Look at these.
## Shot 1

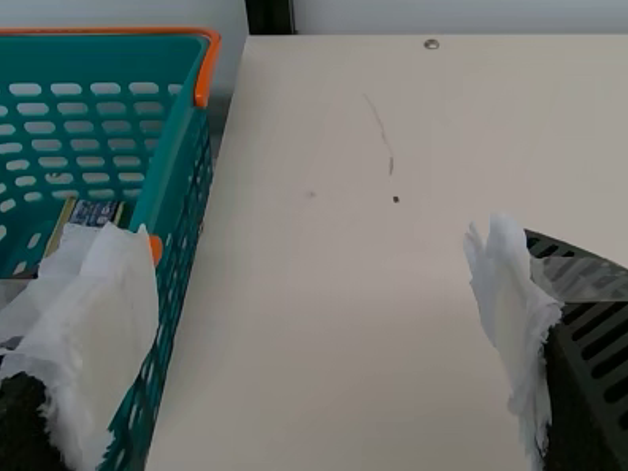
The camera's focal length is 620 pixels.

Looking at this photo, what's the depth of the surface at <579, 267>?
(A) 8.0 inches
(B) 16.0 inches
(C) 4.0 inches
(C) 4.0 inches
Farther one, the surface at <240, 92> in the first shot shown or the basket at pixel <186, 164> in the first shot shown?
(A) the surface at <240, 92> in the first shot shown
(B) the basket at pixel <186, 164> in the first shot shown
(A) the surface at <240, 92> in the first shot shown
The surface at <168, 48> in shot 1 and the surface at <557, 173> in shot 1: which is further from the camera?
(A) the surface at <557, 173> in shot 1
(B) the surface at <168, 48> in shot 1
(B) the surface at <168, 48> in shot 1
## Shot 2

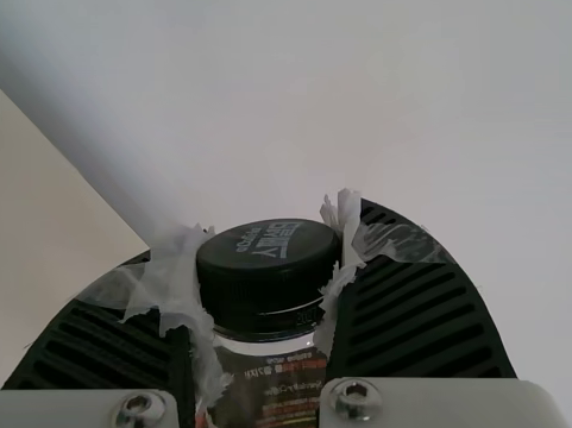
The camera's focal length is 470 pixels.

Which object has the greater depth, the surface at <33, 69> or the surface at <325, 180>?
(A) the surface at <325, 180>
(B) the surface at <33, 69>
(A) the surface at <325, 180>
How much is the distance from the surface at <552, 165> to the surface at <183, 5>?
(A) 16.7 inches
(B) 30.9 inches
(A) 16.7 inches
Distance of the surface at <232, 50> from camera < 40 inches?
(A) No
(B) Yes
(B) Yes
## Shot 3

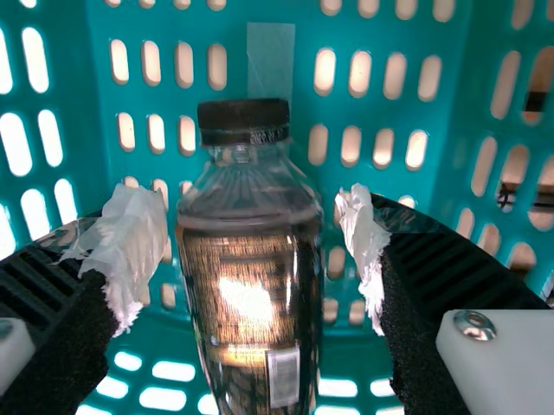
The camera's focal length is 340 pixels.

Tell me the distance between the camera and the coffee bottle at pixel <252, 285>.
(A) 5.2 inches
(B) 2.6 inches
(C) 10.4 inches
(A) 5.2 inches
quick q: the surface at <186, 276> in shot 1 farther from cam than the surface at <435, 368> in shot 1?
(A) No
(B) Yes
(B) Yes
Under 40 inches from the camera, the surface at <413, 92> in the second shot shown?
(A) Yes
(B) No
(A) Yes
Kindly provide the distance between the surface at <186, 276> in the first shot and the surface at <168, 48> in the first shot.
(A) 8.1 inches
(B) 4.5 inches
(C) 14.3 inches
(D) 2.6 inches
(A) 8.1 inches
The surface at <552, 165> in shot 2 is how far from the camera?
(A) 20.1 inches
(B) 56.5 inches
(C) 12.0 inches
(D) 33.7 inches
(A) 20.1 inches
